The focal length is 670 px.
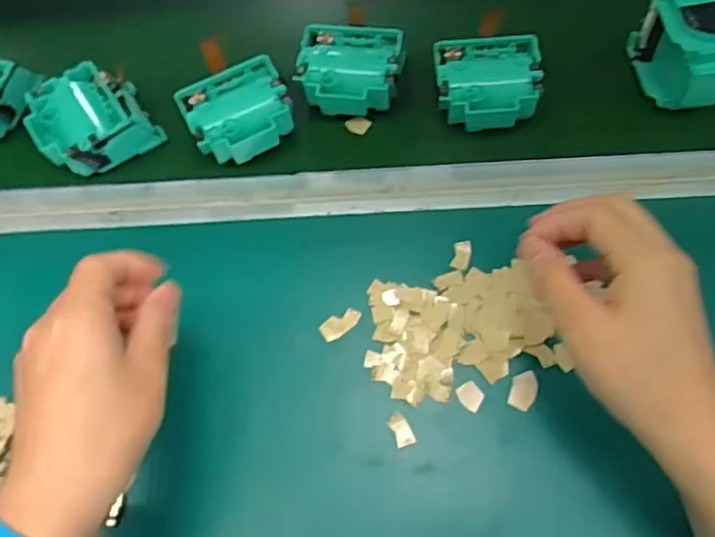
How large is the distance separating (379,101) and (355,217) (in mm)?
89

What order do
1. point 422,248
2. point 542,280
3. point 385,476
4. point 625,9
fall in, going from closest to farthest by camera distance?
point 542,280, point 385,476, point 422,248, point 625,9

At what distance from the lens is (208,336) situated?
462 mm

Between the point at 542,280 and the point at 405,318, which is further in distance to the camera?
the point at 405,318

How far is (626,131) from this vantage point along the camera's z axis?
49.3cm

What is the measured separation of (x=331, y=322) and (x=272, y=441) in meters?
0.09

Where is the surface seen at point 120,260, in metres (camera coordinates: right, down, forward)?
(-0.130, -0.004, 0.369)

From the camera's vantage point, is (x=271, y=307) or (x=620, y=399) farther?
(x=271, y=307)

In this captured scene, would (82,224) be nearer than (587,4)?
Yes

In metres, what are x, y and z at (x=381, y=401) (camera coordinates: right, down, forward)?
(0.015, 0.082, 0.419)

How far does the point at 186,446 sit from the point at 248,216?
0.16 m

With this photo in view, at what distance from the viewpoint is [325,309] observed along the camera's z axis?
448 mm

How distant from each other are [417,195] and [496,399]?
5.94 inches

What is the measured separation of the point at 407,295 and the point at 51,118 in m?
0.30

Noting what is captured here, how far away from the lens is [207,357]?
1.503 ft

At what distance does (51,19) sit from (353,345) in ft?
1.64

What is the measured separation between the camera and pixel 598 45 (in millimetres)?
517

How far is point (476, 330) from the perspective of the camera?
1.408 feet

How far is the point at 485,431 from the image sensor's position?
408 mm

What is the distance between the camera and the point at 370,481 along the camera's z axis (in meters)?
0.41

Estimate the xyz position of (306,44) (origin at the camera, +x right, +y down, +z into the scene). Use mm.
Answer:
(-39, -170, 505)

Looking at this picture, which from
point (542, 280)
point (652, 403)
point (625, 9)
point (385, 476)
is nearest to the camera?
point (652, 403)

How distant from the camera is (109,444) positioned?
31.7cm
